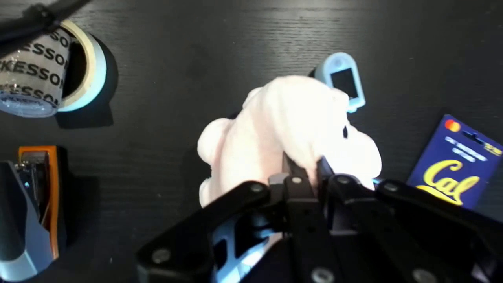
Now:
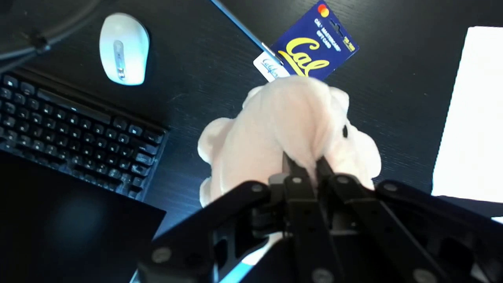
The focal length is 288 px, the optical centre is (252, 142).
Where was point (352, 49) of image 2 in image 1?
[498, 153]
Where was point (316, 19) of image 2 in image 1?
[447, 137]
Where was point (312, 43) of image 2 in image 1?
[452, 164]
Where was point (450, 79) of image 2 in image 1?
out of view
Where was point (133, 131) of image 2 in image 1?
out of view
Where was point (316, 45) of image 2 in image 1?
[457, 165]
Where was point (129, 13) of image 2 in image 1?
hidden
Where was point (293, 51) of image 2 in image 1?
[434, 180]
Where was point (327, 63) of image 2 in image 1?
[476, 178]
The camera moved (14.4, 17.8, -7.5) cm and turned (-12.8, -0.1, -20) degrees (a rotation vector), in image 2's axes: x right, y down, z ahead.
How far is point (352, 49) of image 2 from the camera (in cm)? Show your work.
In image 1: (498, 153)
Lens distortion: small
Without the rotation = (498, 153) rotated by (12.8, 0.1, 20) degrees = (488, 173)
Shift in x = 488 - 352 = 136 px
Pixels from centre = 488 - 252 = 236 px
Depth = (focal length * move right - pixels from centre * move ahead) / shift = (288 * 14.4 - 236 * (-7.5)) / 136 = (4147.2 - (-1770)) / 136 = 5917.2 / 136 = 43.5 cm
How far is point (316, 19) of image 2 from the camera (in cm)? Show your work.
In image 1: (447, 137)
Lens distortion: small
Without the rotation = (447, 137) rotated by (12.8, 0.1, 20) degrees = (449, 141)
Shift in x = 449 - 316 = 133 px
Pixels from centre = 449 - 252 = 197 px
Depth = (focal length * move right - pixels from centre * move ahead) / shift = (288 * 14.4 - 197 * (-7.5)) / 133 = (4147.2 - (-1477.5)) / 133 = 5624.7 / 133 = 42.3 cm
